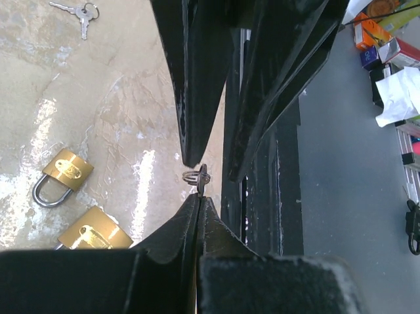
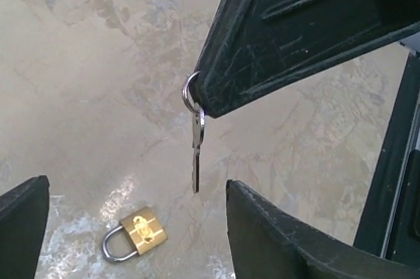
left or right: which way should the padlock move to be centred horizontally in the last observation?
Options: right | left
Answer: right
